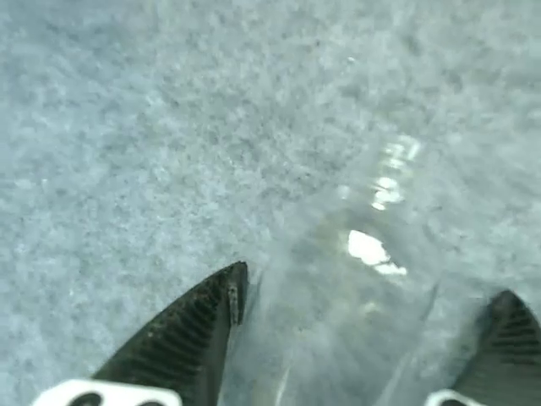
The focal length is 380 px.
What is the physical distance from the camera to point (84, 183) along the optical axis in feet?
0.422

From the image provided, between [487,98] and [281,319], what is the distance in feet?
0.280

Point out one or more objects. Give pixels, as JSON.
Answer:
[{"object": "clear bottle", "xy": [355, 325]}]

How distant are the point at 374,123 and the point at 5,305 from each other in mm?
139

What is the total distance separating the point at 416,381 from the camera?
10.9 centimetres

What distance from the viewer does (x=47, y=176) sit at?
5.16 inches

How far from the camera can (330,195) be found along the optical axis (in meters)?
0.114

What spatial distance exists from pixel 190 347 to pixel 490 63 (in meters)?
0.109

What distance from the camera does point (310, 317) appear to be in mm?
108

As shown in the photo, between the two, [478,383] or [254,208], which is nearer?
[478,383]

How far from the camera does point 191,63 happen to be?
12.3cm

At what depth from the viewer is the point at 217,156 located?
4.75 inches

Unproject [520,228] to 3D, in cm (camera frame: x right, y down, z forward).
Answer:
(6.6, 0.7, 10.5)

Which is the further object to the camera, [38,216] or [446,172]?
[38,216]

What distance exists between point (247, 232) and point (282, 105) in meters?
0.041

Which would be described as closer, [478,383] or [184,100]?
[478,383]

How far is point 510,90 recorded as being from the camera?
0.106 meters

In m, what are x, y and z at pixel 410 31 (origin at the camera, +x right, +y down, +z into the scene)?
(0.038, -0.050, 0.111)
